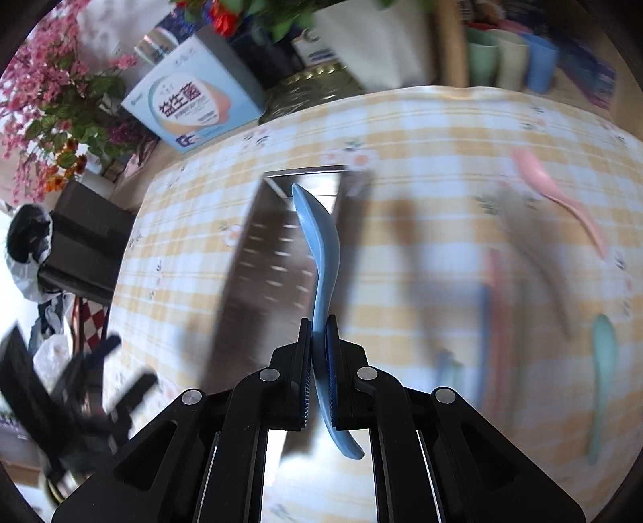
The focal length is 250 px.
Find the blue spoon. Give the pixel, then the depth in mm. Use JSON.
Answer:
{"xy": [322, 258], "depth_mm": 118}

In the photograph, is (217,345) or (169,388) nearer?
(217,345)

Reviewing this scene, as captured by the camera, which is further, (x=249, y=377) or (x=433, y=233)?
(x=433, y=233)

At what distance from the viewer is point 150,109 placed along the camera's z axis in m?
0.372

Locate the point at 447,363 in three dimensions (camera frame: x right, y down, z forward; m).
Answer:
(0.101, 0.074, 0.162)

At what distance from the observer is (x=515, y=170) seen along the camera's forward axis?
0.182m

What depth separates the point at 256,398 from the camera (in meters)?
0.067

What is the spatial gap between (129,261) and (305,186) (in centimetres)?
42.3

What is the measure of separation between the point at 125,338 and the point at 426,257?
0.488 m

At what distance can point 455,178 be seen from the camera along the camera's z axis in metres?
0.208

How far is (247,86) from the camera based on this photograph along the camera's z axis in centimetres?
37.5

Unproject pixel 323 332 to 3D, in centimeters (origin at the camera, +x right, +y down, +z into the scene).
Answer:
(0.3, 2.9, 11.0)

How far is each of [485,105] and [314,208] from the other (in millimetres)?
292

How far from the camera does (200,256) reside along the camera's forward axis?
12.16 inches

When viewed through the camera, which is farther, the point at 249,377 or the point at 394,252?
the point at 394,252

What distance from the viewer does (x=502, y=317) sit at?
0.155m

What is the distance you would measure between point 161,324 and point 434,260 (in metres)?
0.354

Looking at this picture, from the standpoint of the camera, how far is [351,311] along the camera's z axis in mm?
208
